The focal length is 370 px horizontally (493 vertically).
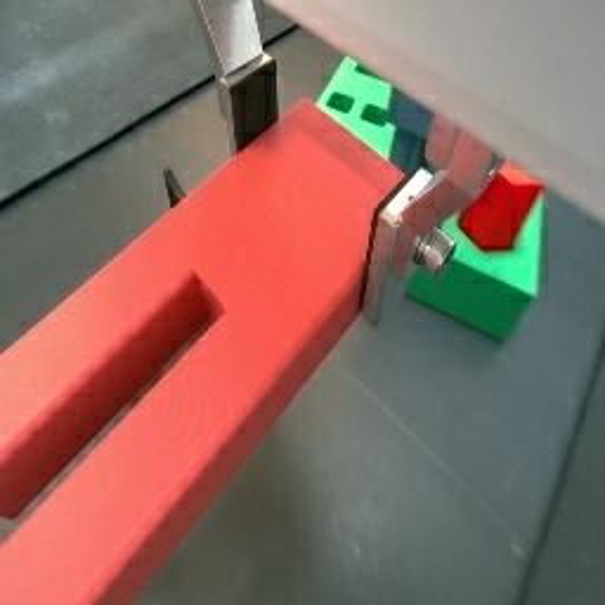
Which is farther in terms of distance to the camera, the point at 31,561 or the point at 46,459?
the point at 46,459

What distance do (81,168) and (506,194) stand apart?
420 millimetres

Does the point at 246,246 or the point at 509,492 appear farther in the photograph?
the point at 509,492

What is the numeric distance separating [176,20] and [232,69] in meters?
0.407

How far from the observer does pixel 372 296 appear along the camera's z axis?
0.431ft

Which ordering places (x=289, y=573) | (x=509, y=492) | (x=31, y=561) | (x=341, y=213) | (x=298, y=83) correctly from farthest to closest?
(x=298, y=83), (x=509, y=492), (x=289, y=573), (x=341, y=213), (x=31, y=561)

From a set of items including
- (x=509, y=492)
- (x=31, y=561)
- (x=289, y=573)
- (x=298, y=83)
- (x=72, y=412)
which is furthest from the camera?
(x=298, y=83)

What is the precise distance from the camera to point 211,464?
0.107m

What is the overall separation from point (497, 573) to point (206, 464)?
226 mm

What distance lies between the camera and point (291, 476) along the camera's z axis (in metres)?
0.261

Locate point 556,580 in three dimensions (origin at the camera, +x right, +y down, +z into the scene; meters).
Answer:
(0.157, 0.125, 0.220)

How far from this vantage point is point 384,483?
26.1cm

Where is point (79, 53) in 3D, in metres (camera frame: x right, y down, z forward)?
(-0.243, -0.210, 0.410)

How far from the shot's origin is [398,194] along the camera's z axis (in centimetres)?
11.4

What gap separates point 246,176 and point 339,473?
18.2 centimetres

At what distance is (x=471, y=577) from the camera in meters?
0.235

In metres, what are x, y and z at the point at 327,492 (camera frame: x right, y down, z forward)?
(0.022, 0.100, 0.257)

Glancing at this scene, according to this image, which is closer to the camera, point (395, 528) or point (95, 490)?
point (95, 490)

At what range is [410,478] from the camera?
0.863 feet

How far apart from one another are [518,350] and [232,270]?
28.9cm

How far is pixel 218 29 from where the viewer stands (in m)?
0.137

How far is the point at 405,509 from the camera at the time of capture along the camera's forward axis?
25.3 cm

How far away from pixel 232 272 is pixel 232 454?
4.5 centimetres
